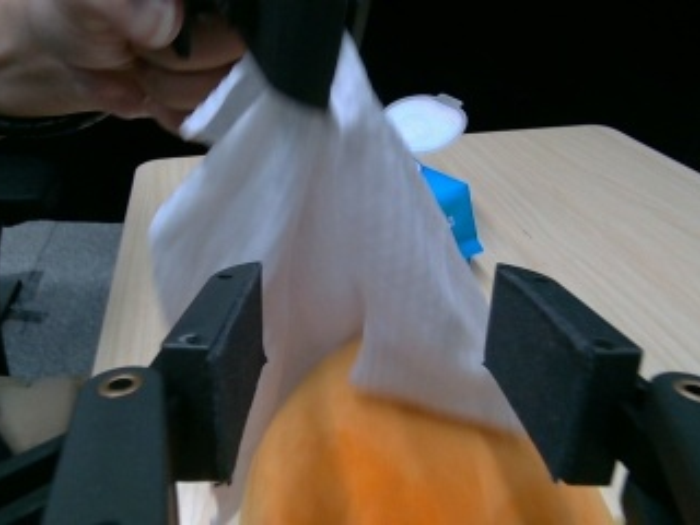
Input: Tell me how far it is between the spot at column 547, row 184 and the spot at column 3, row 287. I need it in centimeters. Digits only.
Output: 148.1
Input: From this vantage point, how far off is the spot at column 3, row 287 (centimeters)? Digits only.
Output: 133.3
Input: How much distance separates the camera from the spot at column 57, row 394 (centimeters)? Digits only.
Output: 35.4
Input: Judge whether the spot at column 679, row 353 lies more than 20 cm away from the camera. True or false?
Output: True.
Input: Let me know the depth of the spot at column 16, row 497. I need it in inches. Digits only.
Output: 2.4
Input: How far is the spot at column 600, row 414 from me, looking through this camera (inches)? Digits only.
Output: 2.9
